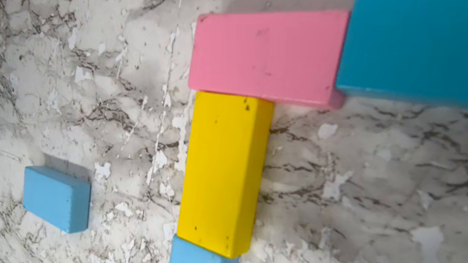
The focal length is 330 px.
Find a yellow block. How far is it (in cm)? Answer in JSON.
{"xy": [232, 119], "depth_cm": 13.0}
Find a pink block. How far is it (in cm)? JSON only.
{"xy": [258, 55], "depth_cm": 12.2}
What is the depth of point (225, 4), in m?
0.148
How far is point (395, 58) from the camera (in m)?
0.097
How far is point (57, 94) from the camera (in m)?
0.229
